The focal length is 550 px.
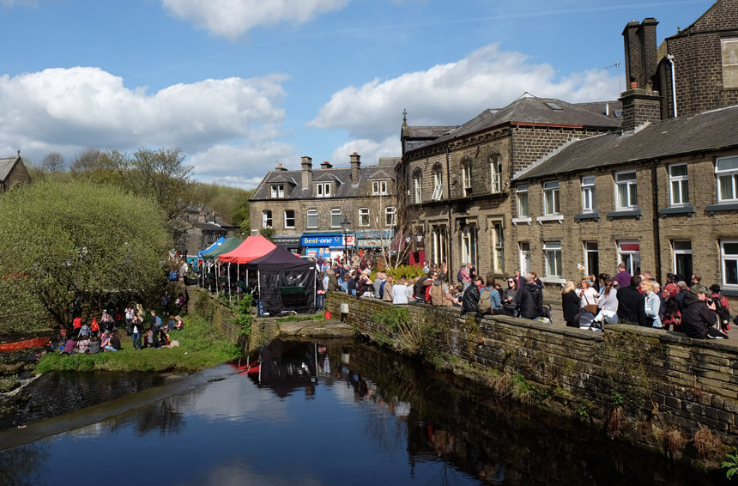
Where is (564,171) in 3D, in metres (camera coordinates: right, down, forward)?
(6.87, -2.52, 19.28)

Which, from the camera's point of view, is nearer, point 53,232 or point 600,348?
point 600,348

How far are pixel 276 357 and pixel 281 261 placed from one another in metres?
4.59

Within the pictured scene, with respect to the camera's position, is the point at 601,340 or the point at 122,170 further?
the point at 122,170

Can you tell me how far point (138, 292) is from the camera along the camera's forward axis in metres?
28.0

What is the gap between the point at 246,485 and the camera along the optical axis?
8.77 m

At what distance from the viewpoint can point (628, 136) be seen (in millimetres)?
19094

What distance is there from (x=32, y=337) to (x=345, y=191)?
27174 millimetres

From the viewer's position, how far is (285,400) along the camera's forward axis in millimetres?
13352

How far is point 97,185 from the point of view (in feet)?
108

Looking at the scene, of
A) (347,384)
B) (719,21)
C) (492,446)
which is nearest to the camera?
(492,446)

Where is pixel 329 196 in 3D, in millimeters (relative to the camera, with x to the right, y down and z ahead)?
(-3282, -3932, 46094)

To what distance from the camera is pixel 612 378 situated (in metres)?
9.47

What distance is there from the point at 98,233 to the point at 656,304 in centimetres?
2375

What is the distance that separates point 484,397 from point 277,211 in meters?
36.5

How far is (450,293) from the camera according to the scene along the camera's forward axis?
52.4 feet

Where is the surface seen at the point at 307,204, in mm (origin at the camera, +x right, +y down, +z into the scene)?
(-5193, -3232, 46406)

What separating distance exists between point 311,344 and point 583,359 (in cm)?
1086

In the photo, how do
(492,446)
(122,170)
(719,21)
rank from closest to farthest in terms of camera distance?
(492,446) < (719,21) < (122,170)

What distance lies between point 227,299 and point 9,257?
8.62 m

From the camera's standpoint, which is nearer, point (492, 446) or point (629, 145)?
point (492, 446)

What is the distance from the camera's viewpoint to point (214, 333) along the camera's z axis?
2275 cm

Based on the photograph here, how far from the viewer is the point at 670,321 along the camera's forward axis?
382 inches
